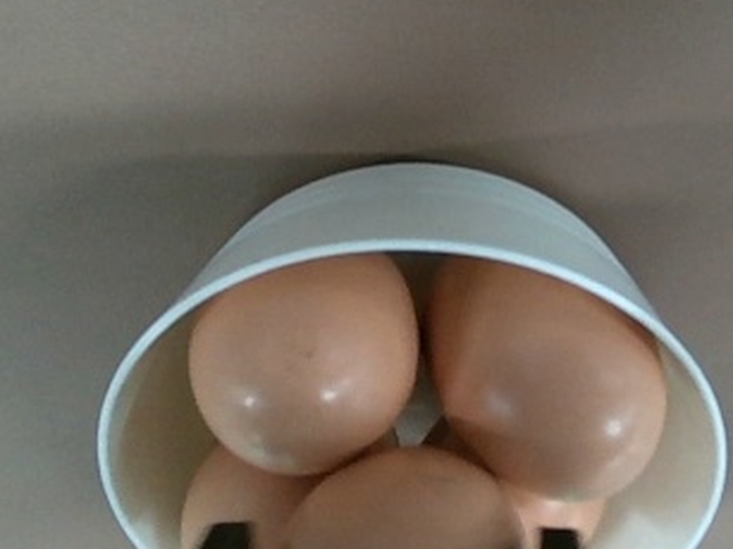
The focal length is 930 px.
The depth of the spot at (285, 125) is 0.191 m.
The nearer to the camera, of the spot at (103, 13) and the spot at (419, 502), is the spot at (419, 502).
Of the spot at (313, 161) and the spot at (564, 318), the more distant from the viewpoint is the spot at (313, 161).
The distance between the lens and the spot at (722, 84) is 0.178 m.
